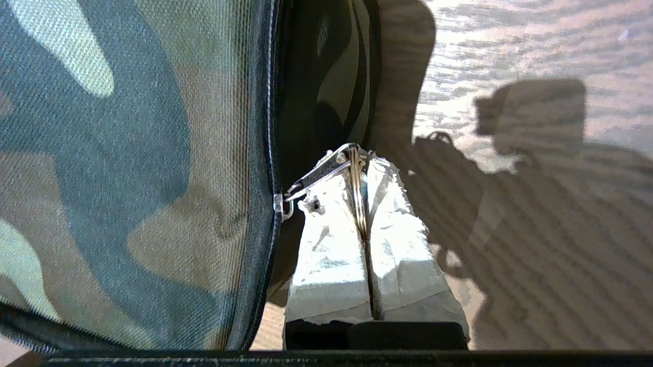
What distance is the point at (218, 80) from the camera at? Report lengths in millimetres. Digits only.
94

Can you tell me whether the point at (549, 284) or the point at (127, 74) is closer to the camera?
point at (127, 74)

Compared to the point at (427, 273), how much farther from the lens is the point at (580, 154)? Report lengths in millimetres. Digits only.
134

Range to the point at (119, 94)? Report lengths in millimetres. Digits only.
104

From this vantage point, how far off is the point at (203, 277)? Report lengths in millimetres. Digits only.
112

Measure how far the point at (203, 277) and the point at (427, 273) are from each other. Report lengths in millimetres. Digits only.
75

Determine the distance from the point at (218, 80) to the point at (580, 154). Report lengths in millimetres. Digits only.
225

